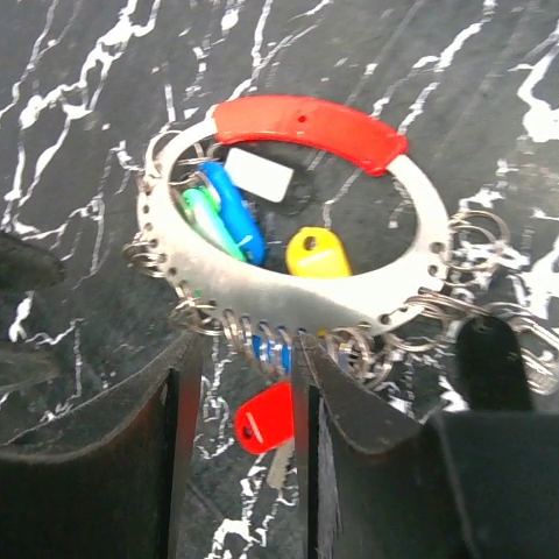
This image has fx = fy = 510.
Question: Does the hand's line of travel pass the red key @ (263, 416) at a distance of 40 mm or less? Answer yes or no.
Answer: no

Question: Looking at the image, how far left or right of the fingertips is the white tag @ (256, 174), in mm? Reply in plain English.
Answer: In the left-right direction, the white tag @ (256, 174) is displaced from the claw by 4 mm right.

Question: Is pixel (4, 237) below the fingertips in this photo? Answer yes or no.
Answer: No.

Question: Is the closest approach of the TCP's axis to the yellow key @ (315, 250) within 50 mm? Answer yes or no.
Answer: yes

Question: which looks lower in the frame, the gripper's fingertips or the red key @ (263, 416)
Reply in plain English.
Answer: In the frame, the red key @ (263, 416) appears lower than the gripper's fingertips.

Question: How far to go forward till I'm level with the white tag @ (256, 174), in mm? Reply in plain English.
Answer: The forward offset of the white tag @ (256, 174) from the gripper's fingertips along the tool axis is 88 mm.

